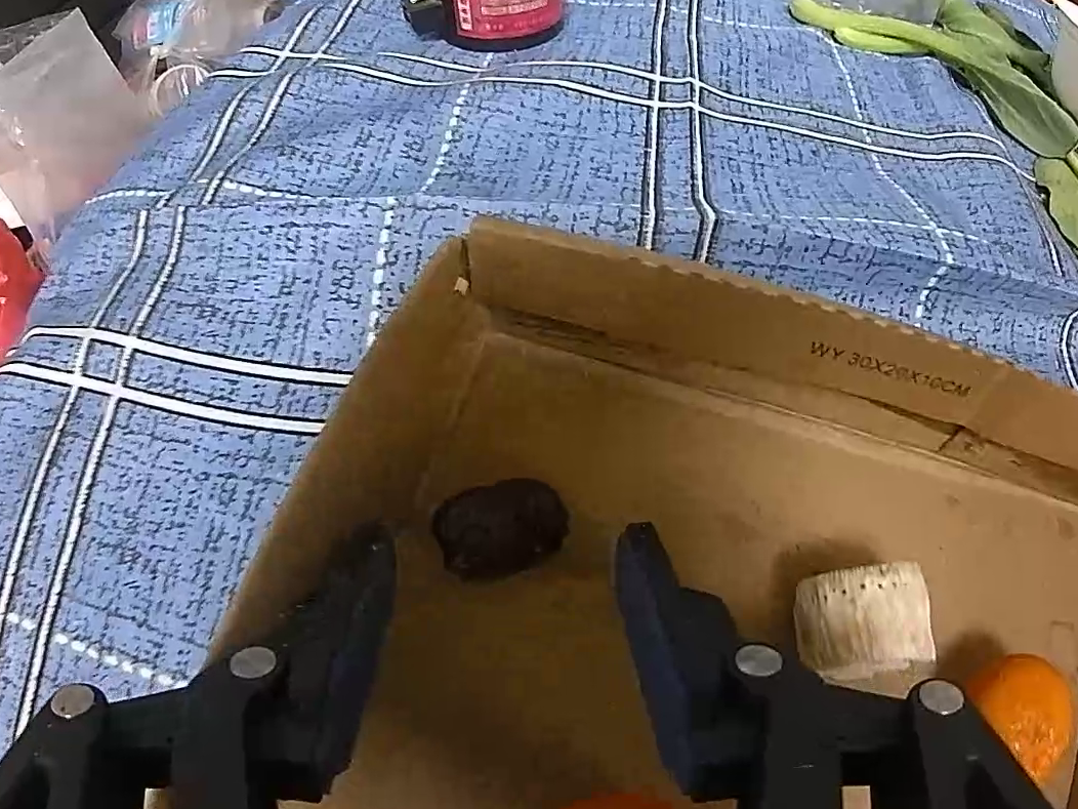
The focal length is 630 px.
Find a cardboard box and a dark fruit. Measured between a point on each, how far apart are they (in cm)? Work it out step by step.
Cardboard box: pixel (807, 341), depth ≈ 12.4 cm
Dark fruit: pixel (500, 526), depth ≈ 12.1 cm
Gap in the image plane ≈ 7.5 cm
Depth gap = 12.4 − 12.1 = 0.3 cm
Straight-line distance = √(gap in the image plane² + depth gap²) = √(7.5² + 0.3²) = 7.5 cm
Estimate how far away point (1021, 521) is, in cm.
12.5
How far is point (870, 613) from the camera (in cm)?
9.6
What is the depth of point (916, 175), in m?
0.191
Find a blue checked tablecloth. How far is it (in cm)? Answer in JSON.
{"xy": [264, 177], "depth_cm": 19.1}
